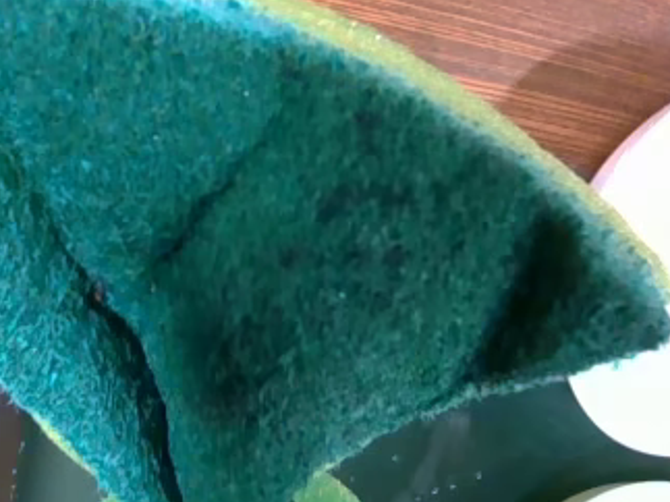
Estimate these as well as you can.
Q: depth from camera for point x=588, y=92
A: 33.7 cm.
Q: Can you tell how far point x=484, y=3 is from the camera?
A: 30.9 cm.
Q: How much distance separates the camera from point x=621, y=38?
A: 34.0 cm.
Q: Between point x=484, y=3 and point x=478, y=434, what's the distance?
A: 19.8 cm.
